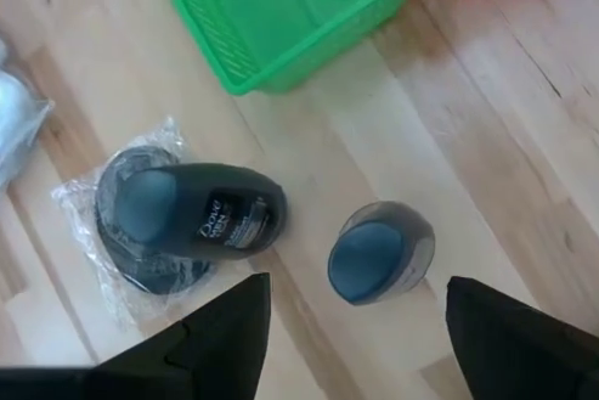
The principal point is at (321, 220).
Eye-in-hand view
### From the gripper camera's point of view, where exactly is the dark bottle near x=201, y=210? Please answer with x, y, z in inches using the axes x right, y up, z forward.
(-1.8, 0.1, 5.9)

